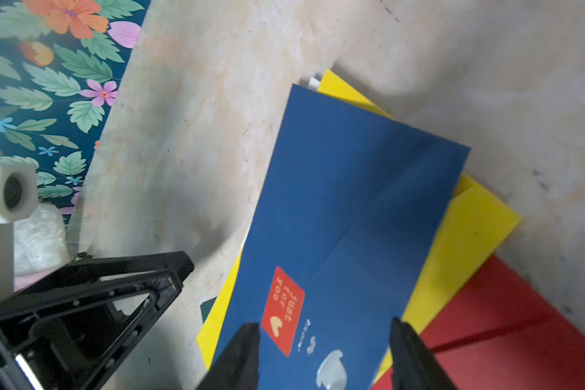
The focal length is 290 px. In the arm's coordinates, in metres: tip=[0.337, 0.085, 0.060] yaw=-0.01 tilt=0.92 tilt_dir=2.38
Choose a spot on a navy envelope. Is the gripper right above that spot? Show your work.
Navy envelope: pixel (346, 197)
Spot straight below the gripper: (365, 316)
Error right in the image ~ -0.008 m
Error up in the image ~ 0.044 m
Image right, in the arm's axes = (cos(yaw), sin(yaw)) = (cos(-0.01), sin(-0.01)) = (1.000, -0.010)
Image up, in the arm's axes = (-sin(yaw), cos(yaw)) = (0.010, 1.000)
Move = error right * image right + error up * image up = -0.008 * (1.000, -0.010) + 0.044 * (0.010, 1.000) = (-0.008, 0.044) m
Goal = tip + move = (0.337, 0.085) + (-0.008, 0.044) = (0.329, 0.129) m
Length of the move = sqrt((-0.008)**2 + 0.044**2) = 0.045 m
Lined up (within 0.02 m)? 0.045 >= 0.02, so no
